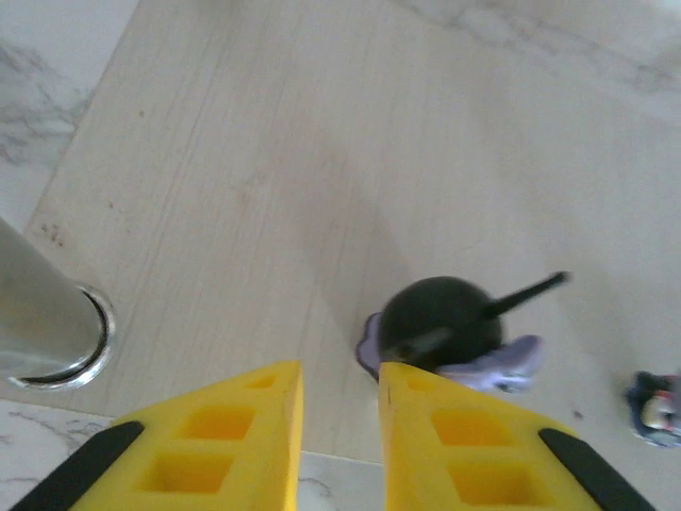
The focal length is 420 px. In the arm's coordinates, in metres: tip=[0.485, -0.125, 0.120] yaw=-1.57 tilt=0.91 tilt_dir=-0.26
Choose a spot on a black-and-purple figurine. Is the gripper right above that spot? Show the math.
Black-and-purple figurine: at (653, 396)
Going straight down, the gripper lands at: (301, 389)
Offset right in the image ≈ 0.129 m
Offset up in the image ≈ 0.000 m
Image right, in the arm's axes = (cos(yaw), sin(yaw)) = (cos(-1.57), sin(-1.57)) = (0.001, -1.000)
Image up, in the arm's axes = (-sin(yaw), cos(yaw)) = (1.000, 0.001)
Move = offset right × image right + offset up × image up = 0.129 × (0.001, -1.000) + 0.000 × (1.000, 0.001) = (0.000, -0.129) m
Target = tip + move = (0.485, -0.125) + (0.000, -0.129) = (0.485, -0.254) m
Distance to move = √(0.000² + (-0.129)²) = 0.129 m
Lined up (within 0.02 m)? 0.129 ≥ 0.02, so no
